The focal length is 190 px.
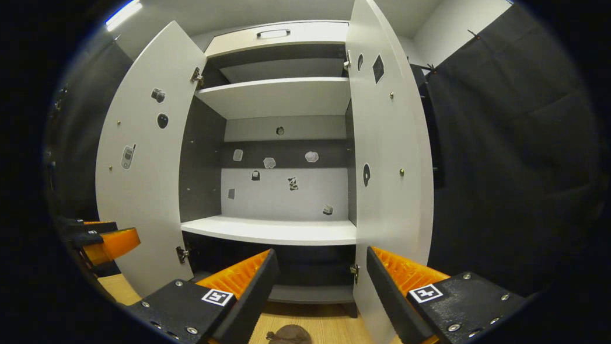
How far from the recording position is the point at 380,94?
0.220 metres

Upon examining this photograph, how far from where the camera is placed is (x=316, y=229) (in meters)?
0.489

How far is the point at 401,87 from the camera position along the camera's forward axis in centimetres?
15.7

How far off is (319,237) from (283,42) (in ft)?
2.046

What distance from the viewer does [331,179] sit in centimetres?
67.5

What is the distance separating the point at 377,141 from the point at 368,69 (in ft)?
0.487

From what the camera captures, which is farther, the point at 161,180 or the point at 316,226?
the point at 316,226

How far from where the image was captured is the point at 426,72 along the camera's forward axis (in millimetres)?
866

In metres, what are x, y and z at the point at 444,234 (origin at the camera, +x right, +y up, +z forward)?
(0.714, -0.388, 0.718)

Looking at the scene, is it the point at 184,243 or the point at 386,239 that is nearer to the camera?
the point at 386,239

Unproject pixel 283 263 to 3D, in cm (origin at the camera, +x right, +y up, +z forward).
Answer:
(-8.5, -38.1, 60.7)

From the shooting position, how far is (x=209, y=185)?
0.616 m

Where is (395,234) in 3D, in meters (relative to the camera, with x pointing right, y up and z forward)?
(0.100, -0.082, 0.182)

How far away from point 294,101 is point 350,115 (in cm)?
19.2

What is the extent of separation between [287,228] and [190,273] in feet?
1.231

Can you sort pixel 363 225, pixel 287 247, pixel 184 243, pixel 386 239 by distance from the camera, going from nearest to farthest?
pixel 386 239, pixel 363 225, pixel 184 243, pixel 287 247

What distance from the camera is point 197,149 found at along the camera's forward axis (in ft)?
1.740

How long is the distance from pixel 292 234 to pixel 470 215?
818mm

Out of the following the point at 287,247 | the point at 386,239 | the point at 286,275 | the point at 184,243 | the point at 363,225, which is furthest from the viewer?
the point at 287,247

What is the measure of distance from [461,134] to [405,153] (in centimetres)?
85.6

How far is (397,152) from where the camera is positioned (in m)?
0.184

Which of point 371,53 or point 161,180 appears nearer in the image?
point 371,53

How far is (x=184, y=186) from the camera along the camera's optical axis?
1.542ft
